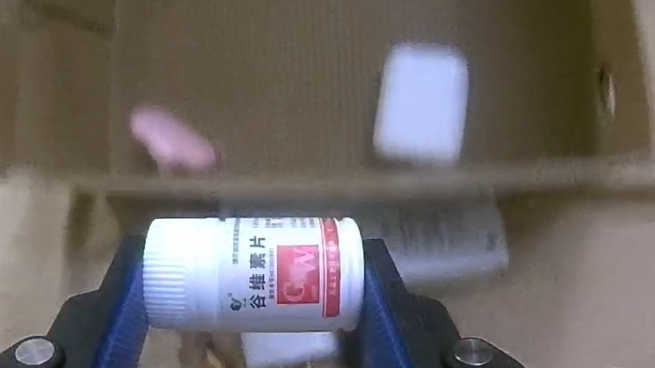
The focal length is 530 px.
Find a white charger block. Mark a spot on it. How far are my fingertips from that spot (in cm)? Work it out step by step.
Where the fingertips would meet: pixel (260, 264), depth ~ 12.9 cm
White charger block: pixel (420, 121), depth ~ 23.1 cm
Forward = object depth - fingertip depth = 23.1 - 12.9 = 10.2 cm
Right of the fingertips ~ 7.3 cm
Down from the fingertips ~ -3.5 cm
Total distance = sqrt(forward**2 + right**2 + down**2) = sqrt(10.2**2 + 7.3**2 + (-3.5)**2) = 13.0 cm
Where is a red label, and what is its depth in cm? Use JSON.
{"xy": [300, 269], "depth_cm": 10.5}
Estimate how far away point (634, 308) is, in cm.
17.2
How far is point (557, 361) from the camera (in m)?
0.178
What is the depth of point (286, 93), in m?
0.280
